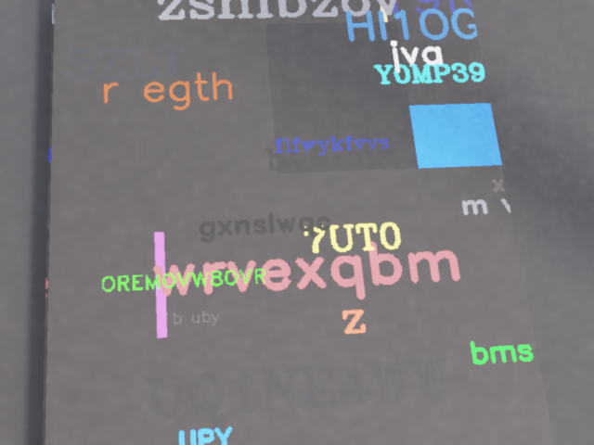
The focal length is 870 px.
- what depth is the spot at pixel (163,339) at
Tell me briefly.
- It's about 11.0 in away.
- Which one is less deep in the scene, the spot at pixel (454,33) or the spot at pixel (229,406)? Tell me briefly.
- I'd say the spot at pixel (229,406).
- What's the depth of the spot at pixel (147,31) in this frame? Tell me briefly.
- Its depth is about 12.7 in.
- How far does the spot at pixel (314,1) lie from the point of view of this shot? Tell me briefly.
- The depth is 13.1 in.
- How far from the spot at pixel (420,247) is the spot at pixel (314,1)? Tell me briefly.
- Close to 4.1 in.
